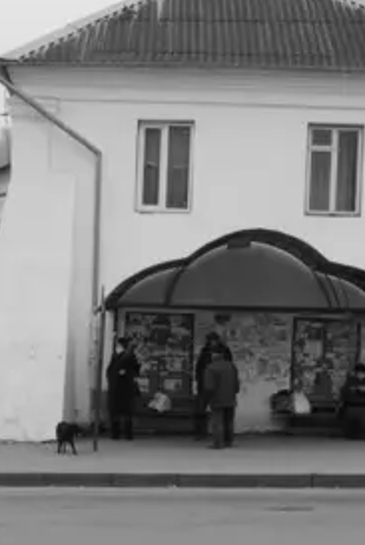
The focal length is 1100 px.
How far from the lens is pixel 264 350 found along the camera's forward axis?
18951 mm

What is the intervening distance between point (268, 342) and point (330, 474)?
213 inches

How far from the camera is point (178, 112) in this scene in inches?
743

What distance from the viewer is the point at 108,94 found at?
61.7ft

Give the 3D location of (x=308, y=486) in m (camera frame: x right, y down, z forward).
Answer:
(1.58, 2.67, 13.63)

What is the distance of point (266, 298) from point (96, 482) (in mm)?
4682

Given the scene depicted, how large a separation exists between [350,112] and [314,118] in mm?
608

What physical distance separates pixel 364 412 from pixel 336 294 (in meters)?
2.11

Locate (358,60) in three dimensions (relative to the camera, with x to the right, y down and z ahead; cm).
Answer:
(291, -348, 1870)

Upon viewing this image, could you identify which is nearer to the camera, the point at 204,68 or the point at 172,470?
the point at 172,470

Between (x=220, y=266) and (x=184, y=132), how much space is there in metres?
3.04

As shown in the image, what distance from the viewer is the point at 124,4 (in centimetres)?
1982

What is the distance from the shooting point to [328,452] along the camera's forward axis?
16217 millimetres

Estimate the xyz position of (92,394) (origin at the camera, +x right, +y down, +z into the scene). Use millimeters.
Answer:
(-1520, 2053, 18611)

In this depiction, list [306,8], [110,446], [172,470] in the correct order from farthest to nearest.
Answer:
[306,8], [110,446], [172,470]

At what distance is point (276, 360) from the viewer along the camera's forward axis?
19.0 meters

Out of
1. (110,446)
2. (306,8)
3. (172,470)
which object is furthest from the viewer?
(306,8)

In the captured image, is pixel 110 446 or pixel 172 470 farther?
pixel 110 446

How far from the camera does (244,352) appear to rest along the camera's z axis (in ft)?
62.3

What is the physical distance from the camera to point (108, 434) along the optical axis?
1840 centimetres

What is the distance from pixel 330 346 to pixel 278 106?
413cm

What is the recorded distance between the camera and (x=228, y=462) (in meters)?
14.9

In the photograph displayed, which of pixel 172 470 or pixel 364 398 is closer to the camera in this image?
pixel 172 470
